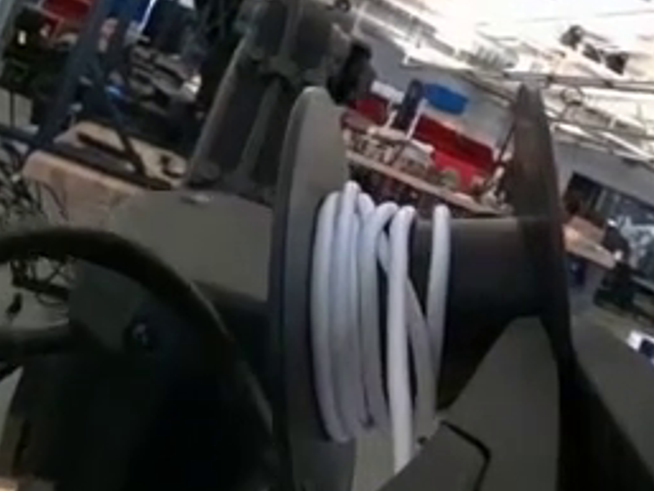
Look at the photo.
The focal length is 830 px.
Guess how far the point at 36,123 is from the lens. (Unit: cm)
213.8 centimetres.
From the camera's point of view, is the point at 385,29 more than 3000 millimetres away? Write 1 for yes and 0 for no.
1
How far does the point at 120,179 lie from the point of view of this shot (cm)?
200.7 centimetres.
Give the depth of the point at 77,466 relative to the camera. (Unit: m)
0.208 metres.
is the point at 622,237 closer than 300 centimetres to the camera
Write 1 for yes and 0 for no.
0
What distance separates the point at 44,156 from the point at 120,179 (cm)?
16.6 centimetres.
